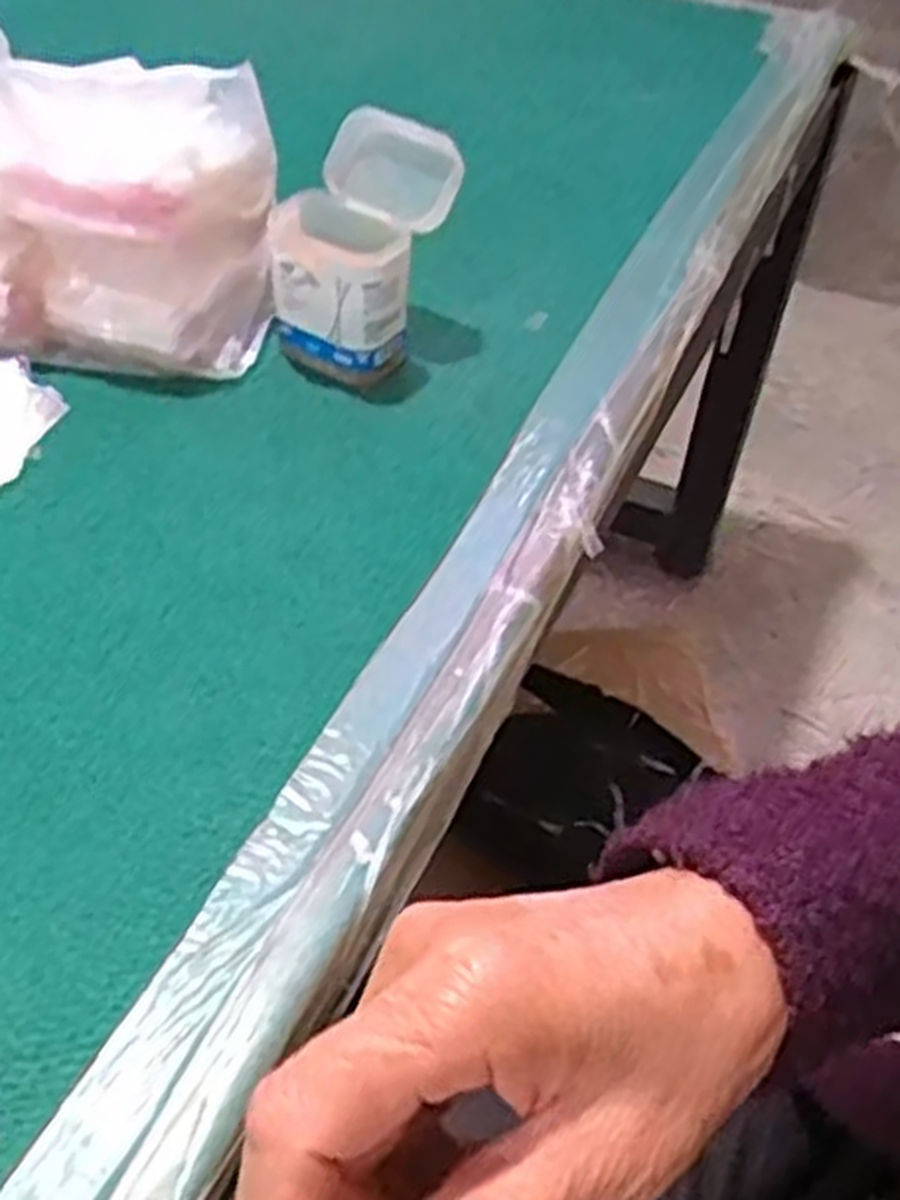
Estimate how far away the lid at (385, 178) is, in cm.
57.5
